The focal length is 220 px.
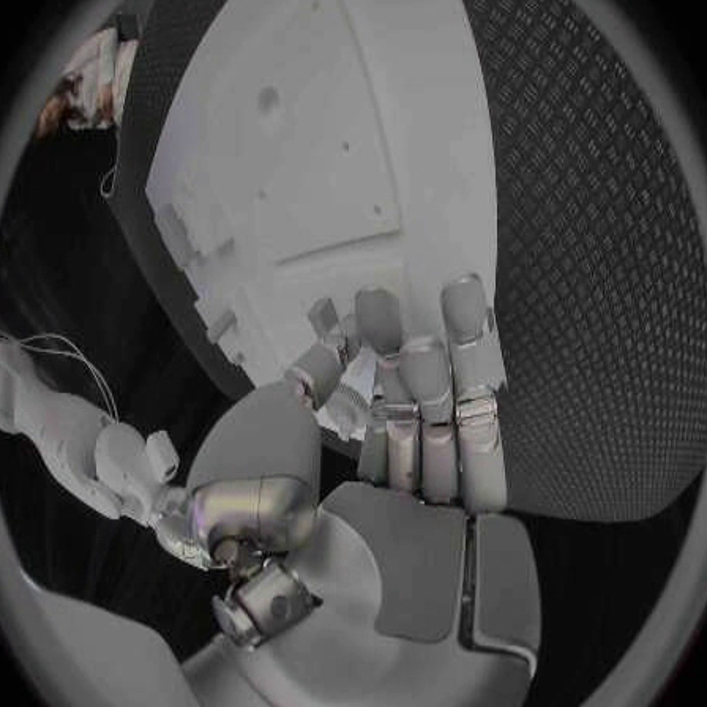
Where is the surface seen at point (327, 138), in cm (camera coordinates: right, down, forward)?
(-1.3, -8.6, 8.7)

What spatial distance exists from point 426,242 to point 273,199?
9.7 centimetres

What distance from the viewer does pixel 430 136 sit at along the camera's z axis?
74mm

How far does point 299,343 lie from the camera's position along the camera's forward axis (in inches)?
8.30

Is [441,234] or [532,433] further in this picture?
[532,433]

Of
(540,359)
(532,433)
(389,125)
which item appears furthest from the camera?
(532,433)

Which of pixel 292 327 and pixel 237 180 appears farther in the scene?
pixel 292 327

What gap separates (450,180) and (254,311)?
20.1 centimetres

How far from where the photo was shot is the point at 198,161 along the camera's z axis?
4.89 inches

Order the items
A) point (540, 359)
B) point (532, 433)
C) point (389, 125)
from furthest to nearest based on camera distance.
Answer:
point (532, 433)
point (540, 359)
point (389, 125)

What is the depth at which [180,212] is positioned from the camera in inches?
6.52

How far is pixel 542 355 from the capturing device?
0.104 m

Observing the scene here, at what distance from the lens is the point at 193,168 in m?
0.129

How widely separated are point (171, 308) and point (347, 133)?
21.62 inches

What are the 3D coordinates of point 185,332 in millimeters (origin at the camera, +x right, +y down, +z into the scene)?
(-429, -48, 451)

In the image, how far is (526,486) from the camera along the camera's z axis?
190mm

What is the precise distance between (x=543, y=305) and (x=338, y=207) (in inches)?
4.76

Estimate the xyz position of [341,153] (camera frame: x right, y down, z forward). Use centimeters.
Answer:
(-0.6, -7.9, 8.9)

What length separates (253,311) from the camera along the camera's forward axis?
215 millimetres

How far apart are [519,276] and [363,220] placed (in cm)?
8.7

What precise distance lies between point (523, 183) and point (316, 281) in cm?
13.2

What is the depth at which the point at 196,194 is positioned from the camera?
0.146 metres

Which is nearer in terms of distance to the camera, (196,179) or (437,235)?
(437,235)
